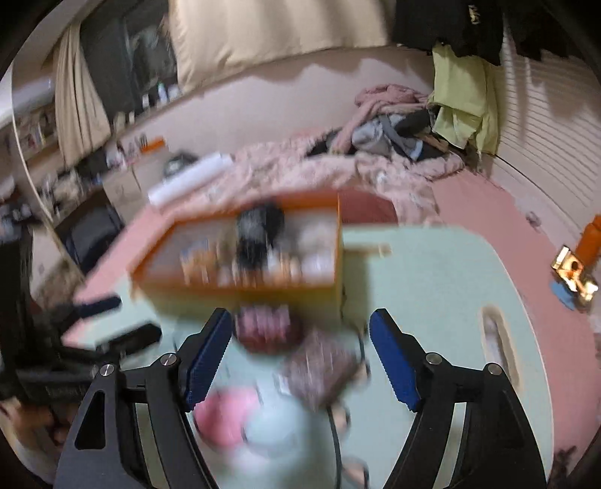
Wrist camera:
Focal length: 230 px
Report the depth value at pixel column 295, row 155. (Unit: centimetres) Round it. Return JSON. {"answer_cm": 100}
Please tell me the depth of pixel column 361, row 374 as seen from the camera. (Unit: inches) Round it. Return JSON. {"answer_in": 6}
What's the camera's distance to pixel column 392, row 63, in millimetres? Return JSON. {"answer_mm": 887}
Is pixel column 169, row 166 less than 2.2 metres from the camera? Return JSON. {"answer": true}
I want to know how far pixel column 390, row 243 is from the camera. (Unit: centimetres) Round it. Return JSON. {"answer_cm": 28}
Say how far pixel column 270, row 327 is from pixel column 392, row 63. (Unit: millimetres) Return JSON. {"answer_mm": 1425}
